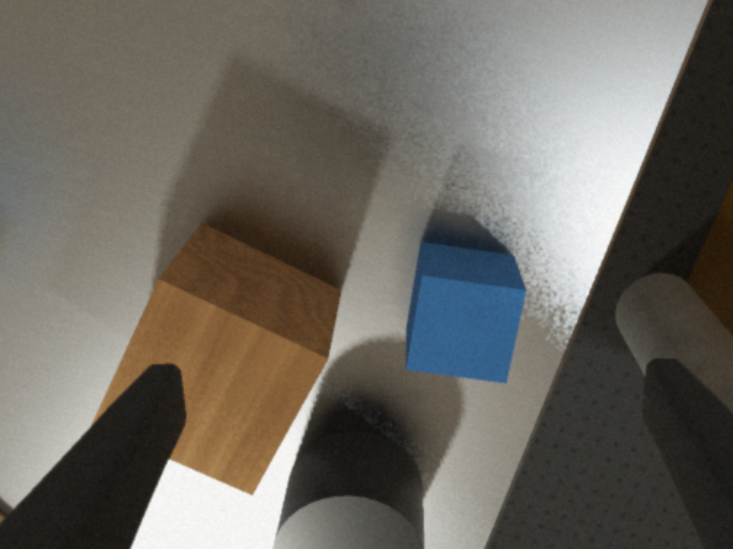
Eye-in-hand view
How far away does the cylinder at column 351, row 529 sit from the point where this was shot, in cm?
25.7cm
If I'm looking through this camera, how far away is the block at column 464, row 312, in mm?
238mm
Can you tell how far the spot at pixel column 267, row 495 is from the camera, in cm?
29.7cm
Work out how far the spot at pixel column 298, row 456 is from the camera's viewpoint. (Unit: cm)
29.1cm
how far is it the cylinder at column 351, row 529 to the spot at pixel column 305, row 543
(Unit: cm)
1.5cm
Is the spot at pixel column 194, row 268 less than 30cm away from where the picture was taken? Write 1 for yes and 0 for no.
1
